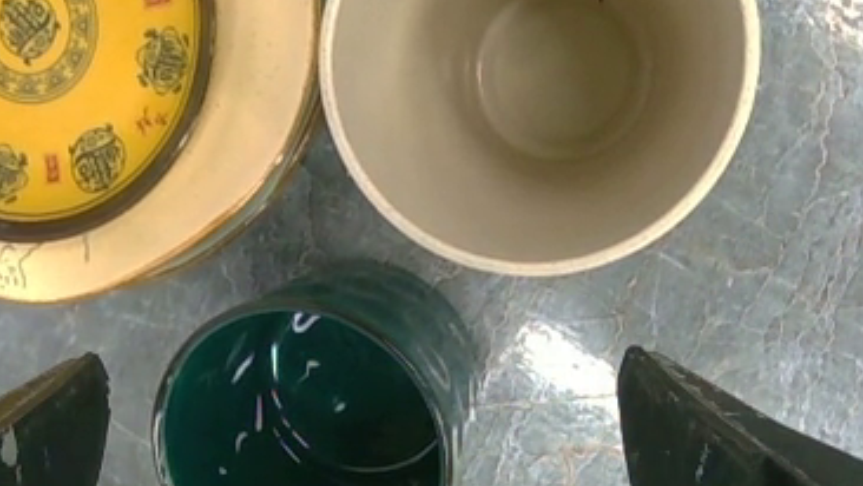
Suppose the image is mirrored top-to-bottom; is the dark green mug @ [314, 409] then positioned higher in it than the matte beige cup @ [543, 43]?
Yes.
To set a block down between the matte beige cup @ [543, 43] and the dark green mug @ [314, 409] in the image, which side of the dark green mug @ [314, 409] should it go on, left or right?
Right.
Suppose a hand passes sideways just in front of the lens, blocking the dark green mug @ [314, 409] later than the matte beige cup @ [543, 43]. From which side, left or right, did it enter?
Right.
